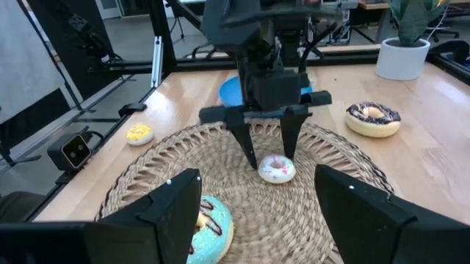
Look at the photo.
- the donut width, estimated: 4.7 cm.
